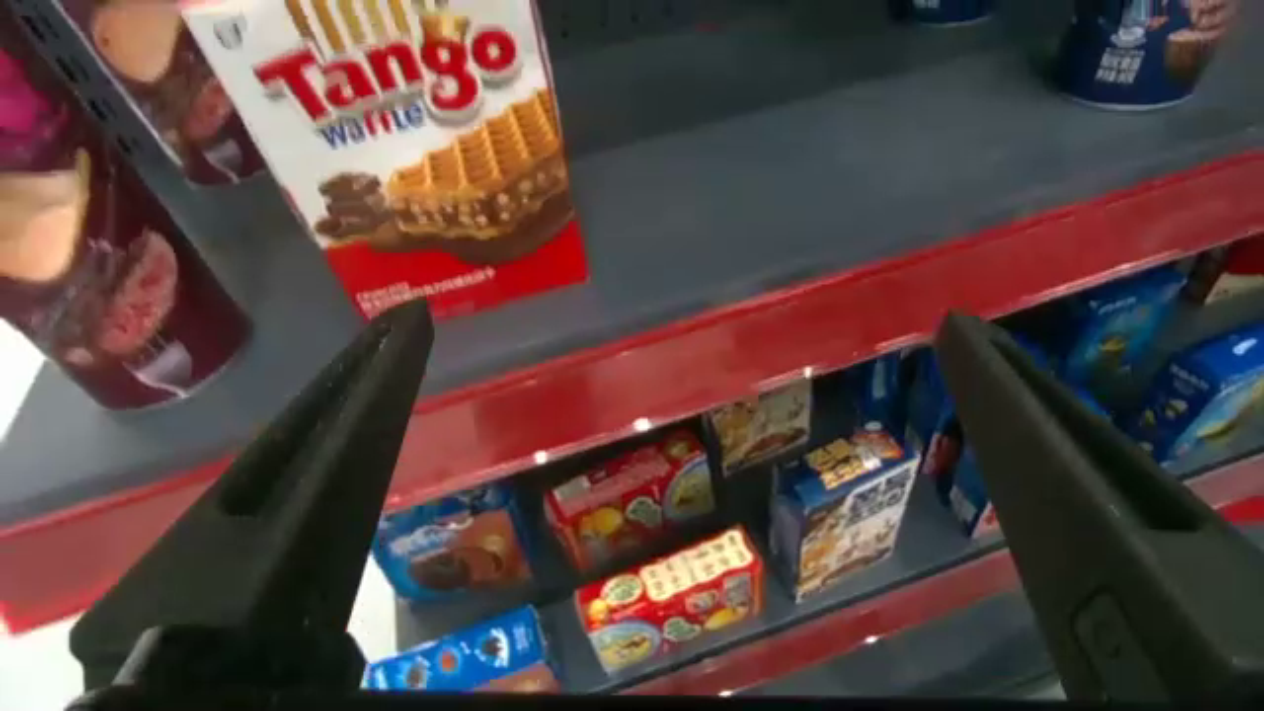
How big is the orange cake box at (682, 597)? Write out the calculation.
Real size ~ 14.7 cm
Endpoints: (590, 634), (761, 566)
Size in pixels = sqrt((761 - 590)**2 + (634 - 566)**2) = 184 px
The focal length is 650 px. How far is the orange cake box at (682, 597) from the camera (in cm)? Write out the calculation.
Depth = focal length * real size / size in pixels = 650 * 14.7 / 184 = 51.9 cm
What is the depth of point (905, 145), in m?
0.326
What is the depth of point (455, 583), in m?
0.614
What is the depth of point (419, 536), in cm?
58.1
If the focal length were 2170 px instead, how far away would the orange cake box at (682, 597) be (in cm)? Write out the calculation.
Depth = focal length * real size / size in pixels = 2170 * 14.7 / 184 = 173.4 cm
